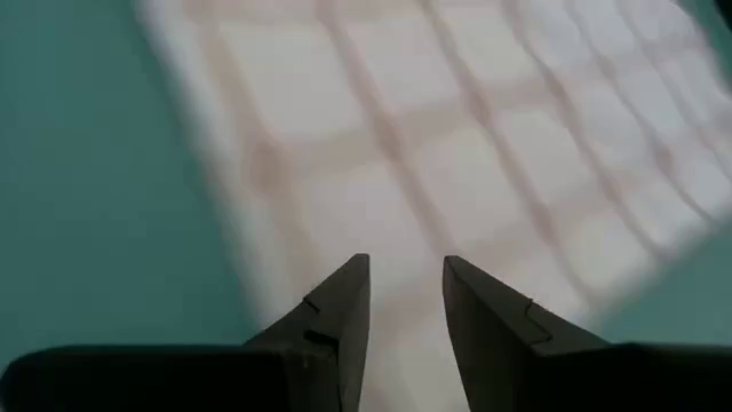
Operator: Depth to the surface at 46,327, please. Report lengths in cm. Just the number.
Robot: 9.8
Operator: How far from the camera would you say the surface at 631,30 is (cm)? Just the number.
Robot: 25.3
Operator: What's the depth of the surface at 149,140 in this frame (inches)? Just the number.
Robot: 4.8
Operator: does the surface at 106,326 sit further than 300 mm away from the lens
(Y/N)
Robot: N
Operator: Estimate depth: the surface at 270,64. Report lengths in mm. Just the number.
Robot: 144
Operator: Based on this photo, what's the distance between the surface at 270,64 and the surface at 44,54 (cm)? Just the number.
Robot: 7.2
